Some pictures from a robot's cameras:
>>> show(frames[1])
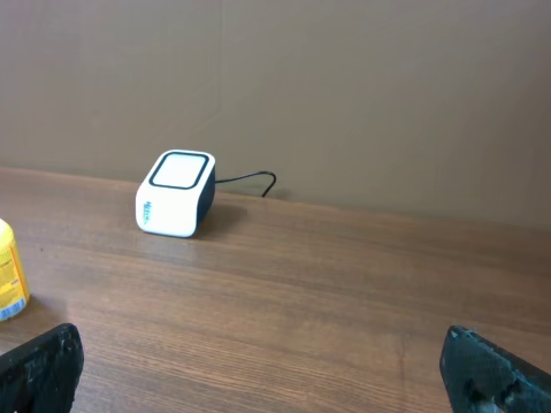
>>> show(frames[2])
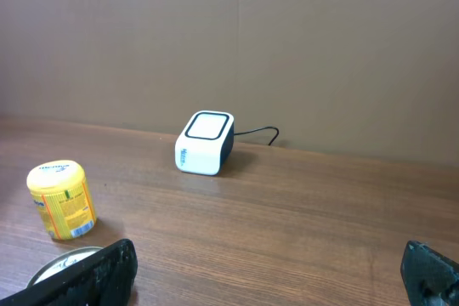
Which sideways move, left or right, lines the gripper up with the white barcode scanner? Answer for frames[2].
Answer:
Left.
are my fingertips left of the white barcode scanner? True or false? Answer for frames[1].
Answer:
False.
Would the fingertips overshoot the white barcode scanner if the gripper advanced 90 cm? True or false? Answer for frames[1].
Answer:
True.
